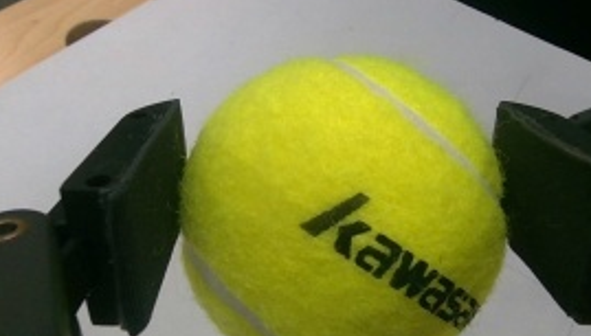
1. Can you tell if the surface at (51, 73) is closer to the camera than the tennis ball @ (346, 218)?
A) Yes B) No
B)
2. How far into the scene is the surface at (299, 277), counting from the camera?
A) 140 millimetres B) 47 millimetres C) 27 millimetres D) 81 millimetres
D)
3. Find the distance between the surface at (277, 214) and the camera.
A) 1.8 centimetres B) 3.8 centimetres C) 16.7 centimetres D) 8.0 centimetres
D)
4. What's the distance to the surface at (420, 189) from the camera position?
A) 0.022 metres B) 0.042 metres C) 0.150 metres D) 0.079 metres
D)
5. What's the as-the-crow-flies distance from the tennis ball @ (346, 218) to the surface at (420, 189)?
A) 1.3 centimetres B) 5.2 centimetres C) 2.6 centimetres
A)
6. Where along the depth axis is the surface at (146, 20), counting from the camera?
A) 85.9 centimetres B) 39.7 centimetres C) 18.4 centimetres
B)
